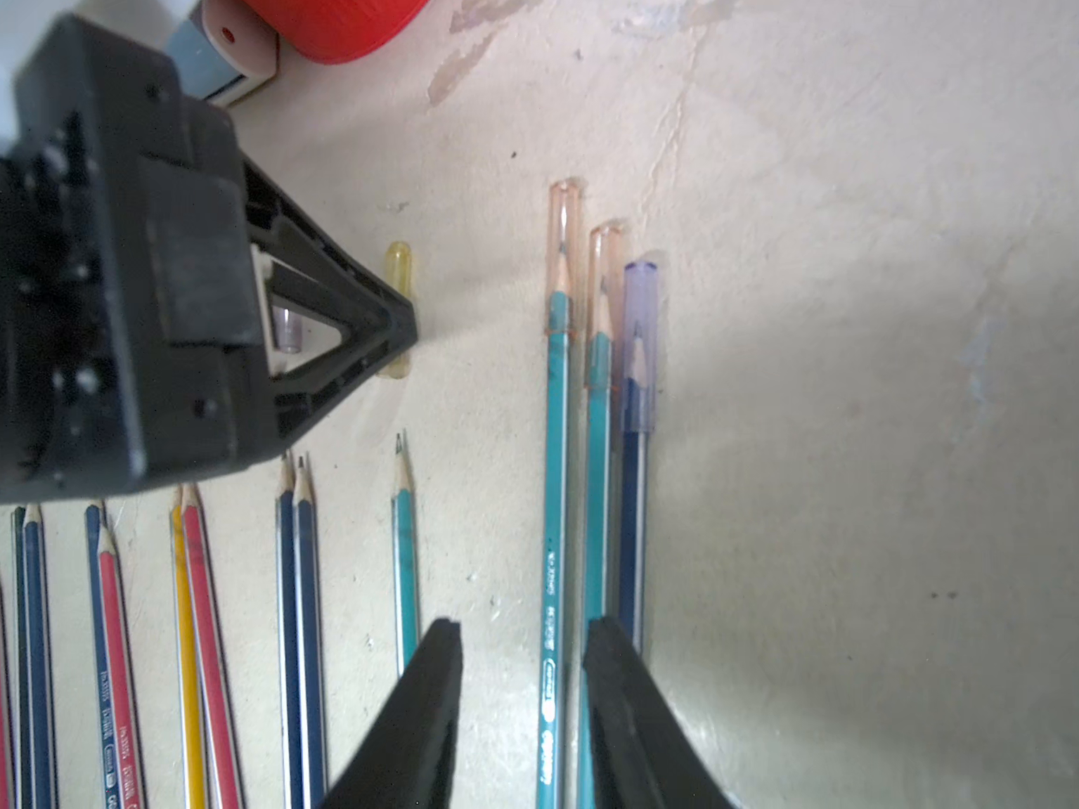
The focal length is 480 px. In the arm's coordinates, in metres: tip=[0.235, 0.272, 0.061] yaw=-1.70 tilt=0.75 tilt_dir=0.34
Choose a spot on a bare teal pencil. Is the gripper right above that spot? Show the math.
Bare teal pencil: pixel (405, 549)
Going straight down, the gripper lands at: (588, 603)
Gap right in the picture ≈ -0.064 m
Gap up in the picture ≈ 0.011 m
Picture right, in the arm's axes = (cos(yaw), sin(yaw)) = (cos(-1.70), sin(-1.70)) = (-0.129, -0.992)
Picture up, in the arm's axes = (-sin(yaw), cos(yaw)) = (0.992, -0.129)
Move = gap right × picture right + gap up × picture up = -0.064 × (-0.129, -0.992) + 0.011 × (0.992, -0.129) = (0.019, 0.062) m
New position = tip + move = (0.235, 0.272) + (0.019, 0.062) = (0.254, 0.334) m
Distance to move = √(0.019² + 0.062²) = 0.065 m
Lined up (within 0.02 m)? 0.065 ≥ 0.02, so no
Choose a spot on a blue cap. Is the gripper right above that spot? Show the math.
Blue cap: pixel (637, 332)
Going straight down, the gripper lands at: (588, 603)
Gap right in the picture ≈ 0.017 m
Gap up in the picture ≈ 0.073 m
Picture right, in the arm's axes = (cos(yaw), sin(yaw)) = (cos(-1.70), sin(-1.70)) = (-0.129, -0.992)
Picture up, in the arm's axes = (-sin(yaw), cos(yaw)) = (0.992, -0.129)
Move = gap right × picture right + gap up × picture up = 0.017 × (-0.129, -0.992) + 0.073 × (0.992, -0.129) = (0.070, -0.026) m
New position = tip + move = (0.235, 0.272) + (0.070, -0.026) = (0.305, 0.246) m
Distance to move = √(0.070² + (-0.026)²) = 0.075 m
Lined up (within 0.02 m)? 0.075 ≥ 0.02, so no
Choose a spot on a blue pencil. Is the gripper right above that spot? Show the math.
Blue pencil: pixel (635, 476)
Going straight down, the gripper lands at: (588, 603)
Gap right in the picture ≈ 0.014 m
Gap up in the picture ≈ 0.033 m
Picture right, in the arm's axes = (cos(yaw), sin(yaw)) = (cos(-1.70), sin(-1.70)) = (-0.129, -0.992)
Picture up, in the arm's axes = (-sin(yaw), cos(yaw)) = (0.992, -0.129)
Move = gap right × picture right + gap up × picture up = 0.014 × (-0.129, -0.992) + 0.033 × (0.992, -0.129) = (0.031, -0.018) m
New position = tip + move = (0.235, 0.272) + (0.031, -0.018) = (0.266, 0.254) m
Distance to move = √(0.031² + (-0.018)²) = 0.036 m
Lined up (within 0.02 m)? 0.036 ≥ 0.02, so no
